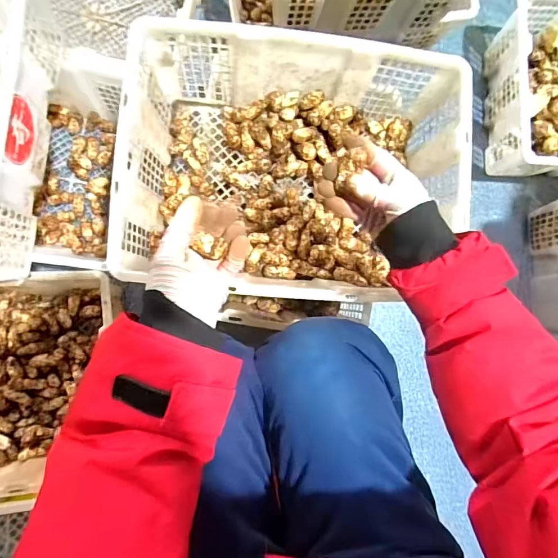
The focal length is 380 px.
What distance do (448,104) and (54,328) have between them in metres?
0.785

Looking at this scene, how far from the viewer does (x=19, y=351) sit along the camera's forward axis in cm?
69.8

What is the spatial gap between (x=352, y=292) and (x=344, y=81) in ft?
1.089

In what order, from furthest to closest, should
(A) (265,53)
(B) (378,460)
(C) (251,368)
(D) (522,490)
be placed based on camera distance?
(A) (265,53) > (C) (251,368) > (B) (378,460) > (D) (522,490)

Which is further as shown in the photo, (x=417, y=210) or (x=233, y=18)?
(x=233, y=18)

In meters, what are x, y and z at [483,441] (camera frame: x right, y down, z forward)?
(0.190, 0.152, 0.356)

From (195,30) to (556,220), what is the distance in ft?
2.496

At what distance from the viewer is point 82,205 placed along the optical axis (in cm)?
77.1

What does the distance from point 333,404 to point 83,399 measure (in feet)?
0.696

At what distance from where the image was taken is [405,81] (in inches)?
22.90

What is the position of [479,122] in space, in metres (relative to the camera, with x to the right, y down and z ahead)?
(0.462, -0.360, 0.883)

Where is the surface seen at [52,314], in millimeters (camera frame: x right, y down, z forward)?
(-431, 68, 726)

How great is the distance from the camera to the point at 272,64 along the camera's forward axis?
57.0 centimetres

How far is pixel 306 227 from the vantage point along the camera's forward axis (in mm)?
644

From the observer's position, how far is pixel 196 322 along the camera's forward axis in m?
0.324

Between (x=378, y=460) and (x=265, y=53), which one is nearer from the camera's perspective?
(x=378, y=460)

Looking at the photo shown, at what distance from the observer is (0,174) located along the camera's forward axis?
500mm

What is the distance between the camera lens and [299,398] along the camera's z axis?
363 mm

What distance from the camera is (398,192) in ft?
1.295

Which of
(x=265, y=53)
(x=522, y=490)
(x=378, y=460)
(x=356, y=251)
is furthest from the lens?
(x=356, y=251)

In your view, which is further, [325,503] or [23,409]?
[23,409]

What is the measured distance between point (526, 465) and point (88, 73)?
85.3cm

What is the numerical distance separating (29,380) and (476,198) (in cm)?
96.9
